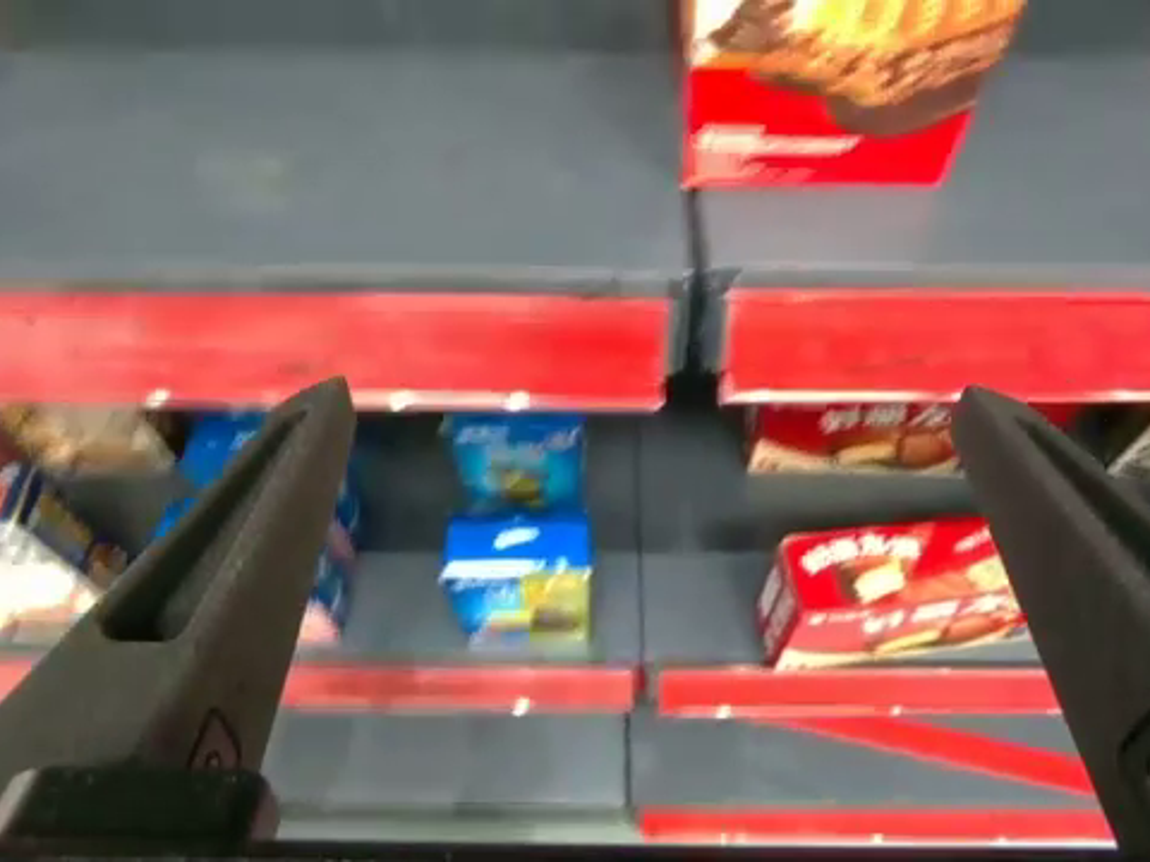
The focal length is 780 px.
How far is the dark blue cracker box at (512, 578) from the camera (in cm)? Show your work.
Physical span ≈ 10.3 cm
Edge pixels: (439, 578), (588, 578)
Apparent span = 588 - 439 = 149 px
Distance from the camera = focal length × physical span / apparent span = 780 × 10.3 / 149 = 53.9 cm
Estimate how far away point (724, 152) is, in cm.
28.2
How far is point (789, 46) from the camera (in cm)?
25.0
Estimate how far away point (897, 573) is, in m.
0.56
